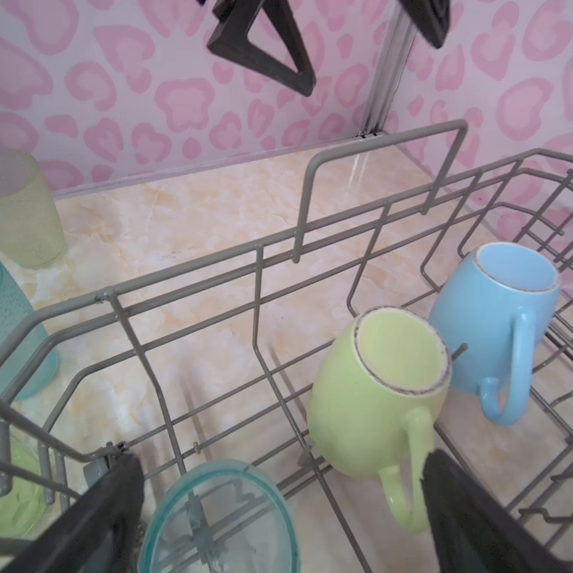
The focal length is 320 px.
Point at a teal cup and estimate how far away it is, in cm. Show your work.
Pixel: (221, 521)
Edge pixels: (154, 516), (290, 516)
Size in pixels = 290 - 154 = 136 px
True size ≈ 5.1 cm
Distance from the camera = focal length × true size / size in pixels = 320 × 5.1 / 136 = 12.0 cm
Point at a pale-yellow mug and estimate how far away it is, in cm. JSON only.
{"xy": [370, 401], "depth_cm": 17.9}
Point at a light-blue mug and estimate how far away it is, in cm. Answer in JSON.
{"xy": [490, 307], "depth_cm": 23.2}
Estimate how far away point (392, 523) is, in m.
0.259
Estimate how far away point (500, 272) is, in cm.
23.8
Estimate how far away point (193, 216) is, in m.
0.434
